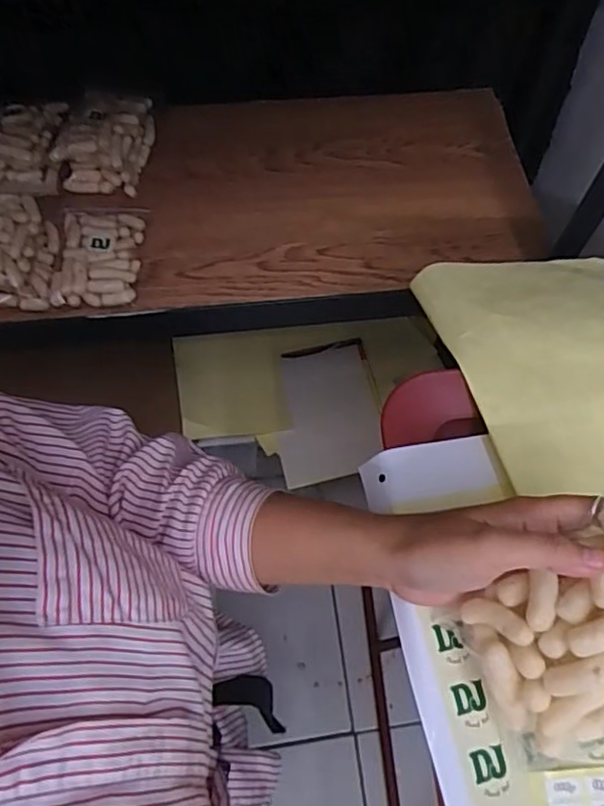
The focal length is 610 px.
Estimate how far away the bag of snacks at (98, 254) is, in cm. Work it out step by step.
Endpoints: (98, 212), (98, 309)
Real size ≈ 9.8 cm
Size in the image = 309 − 212 = 97 px
Depth = focal length × real size / size in the image = 610 × 9.8 / 97 = 61.6 cm
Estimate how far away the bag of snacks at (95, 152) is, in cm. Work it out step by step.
Endpoints: (53, 145), (153, 145)
Real size ≈ 11.0 cm
Size in the image = 153 − 53 = 100 px
Depth = focal length × real size / size in the image = 610 × 11.0 / 100 = 67.1 cm
